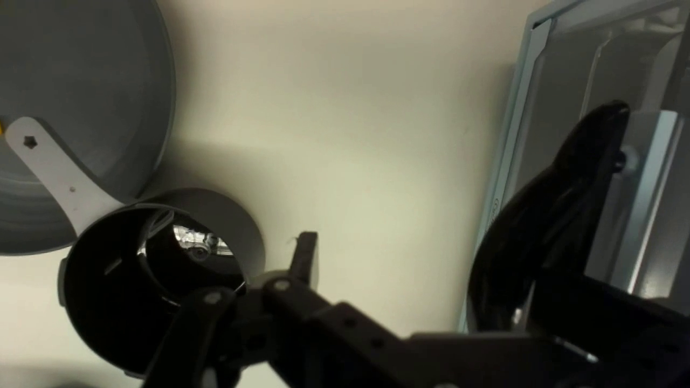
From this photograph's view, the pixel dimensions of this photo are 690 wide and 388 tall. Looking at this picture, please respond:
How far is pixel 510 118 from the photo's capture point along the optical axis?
27.4cm

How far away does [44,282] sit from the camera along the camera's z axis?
0.330 meters

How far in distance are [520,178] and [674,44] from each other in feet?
0.346

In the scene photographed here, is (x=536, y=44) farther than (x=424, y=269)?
No

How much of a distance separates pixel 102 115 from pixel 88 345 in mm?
163

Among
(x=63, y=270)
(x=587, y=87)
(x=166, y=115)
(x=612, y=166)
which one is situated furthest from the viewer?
(x=166, y=115)

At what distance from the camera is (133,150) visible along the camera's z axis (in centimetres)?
29.6

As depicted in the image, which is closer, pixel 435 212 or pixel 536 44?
pixel 536 44

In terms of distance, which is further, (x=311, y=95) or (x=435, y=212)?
(x=435, y=212)

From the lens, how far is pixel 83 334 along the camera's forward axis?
250 mm

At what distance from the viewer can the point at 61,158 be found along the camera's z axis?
0.235 meters

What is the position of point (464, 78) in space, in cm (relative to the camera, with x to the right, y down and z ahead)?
(9.0, -8.9, 30.2)

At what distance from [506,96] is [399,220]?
128mm

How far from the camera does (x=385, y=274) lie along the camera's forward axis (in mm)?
336

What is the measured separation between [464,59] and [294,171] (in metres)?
0.156

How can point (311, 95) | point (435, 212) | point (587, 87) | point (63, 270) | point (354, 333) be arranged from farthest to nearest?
point (435, 212) → point (311, 95) → point (63, 270) → point (587, 87) → point (354, 333)

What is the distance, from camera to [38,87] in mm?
293

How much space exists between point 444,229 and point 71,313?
10.57 inches

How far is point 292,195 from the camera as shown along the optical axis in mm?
320

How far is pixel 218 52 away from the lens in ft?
0.971

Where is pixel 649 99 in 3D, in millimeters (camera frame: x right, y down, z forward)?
(147, -47, 193)

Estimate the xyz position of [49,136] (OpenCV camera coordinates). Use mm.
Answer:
(-175, -35, 233)

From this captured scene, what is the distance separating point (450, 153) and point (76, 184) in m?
0.258
